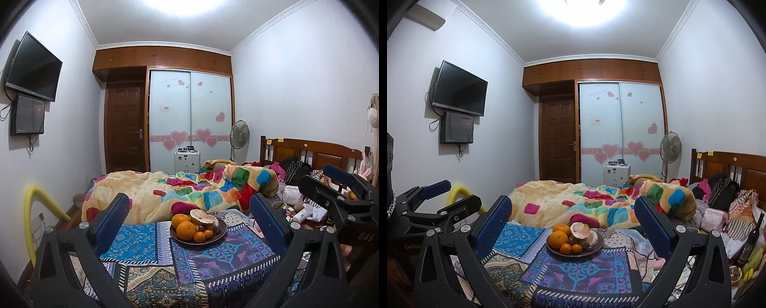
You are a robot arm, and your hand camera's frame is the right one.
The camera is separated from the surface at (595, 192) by 123.8 centimeters.
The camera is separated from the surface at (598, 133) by 230.9 centimeters.
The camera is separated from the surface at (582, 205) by 84.7 centimeters.
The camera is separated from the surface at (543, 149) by 310.6 centimeters.
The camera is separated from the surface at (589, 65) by 220.1 centimeters.
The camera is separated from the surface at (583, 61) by 221.2 centimeters.
